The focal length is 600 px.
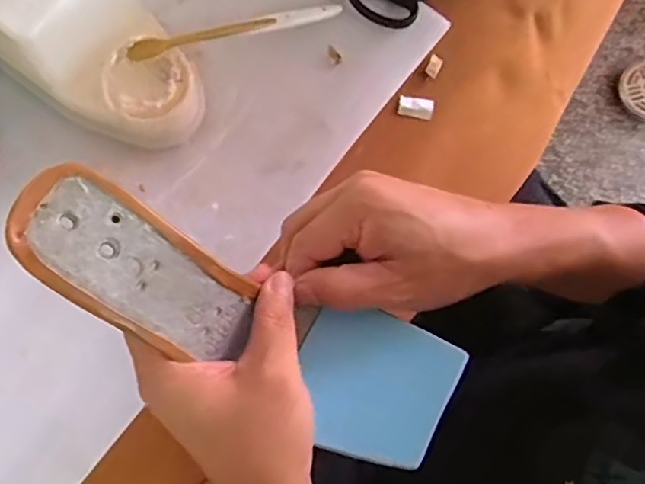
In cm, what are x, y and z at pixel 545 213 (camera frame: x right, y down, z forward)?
(13.1, -1.7, 36.8)

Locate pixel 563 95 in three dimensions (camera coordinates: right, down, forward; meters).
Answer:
(0.230, -0.141, 0.605)

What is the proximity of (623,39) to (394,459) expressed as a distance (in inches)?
52.18

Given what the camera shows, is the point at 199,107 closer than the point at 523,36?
Yes

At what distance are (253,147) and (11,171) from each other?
19.8 centimetres

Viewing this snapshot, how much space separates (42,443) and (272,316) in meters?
0.247

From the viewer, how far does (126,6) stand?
43.1 cm

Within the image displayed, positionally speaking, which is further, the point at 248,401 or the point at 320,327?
the point at 320,327

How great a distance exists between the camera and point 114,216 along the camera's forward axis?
0.911ft

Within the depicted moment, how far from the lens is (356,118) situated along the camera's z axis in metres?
0.499

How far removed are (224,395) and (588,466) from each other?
22.0 cm

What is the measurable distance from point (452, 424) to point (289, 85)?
0.310 meters

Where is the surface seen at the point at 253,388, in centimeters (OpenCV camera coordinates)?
(-3.4, 7.0, 28.6)

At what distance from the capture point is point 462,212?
340 mm

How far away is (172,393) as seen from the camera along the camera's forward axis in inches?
11.57

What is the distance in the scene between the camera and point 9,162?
471mm

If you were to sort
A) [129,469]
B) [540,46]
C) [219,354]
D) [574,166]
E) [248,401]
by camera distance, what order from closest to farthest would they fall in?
[248,401] → [219,354] → [129,469] → [540,46] → [574,166]

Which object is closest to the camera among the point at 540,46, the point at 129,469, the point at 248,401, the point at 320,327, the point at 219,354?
the point at 248,401

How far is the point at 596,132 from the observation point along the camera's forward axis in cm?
130.4

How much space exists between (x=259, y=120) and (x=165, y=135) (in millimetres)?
81

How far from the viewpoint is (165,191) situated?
1.553 feet

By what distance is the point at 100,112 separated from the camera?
1.490ft

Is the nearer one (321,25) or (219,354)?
(219,354)
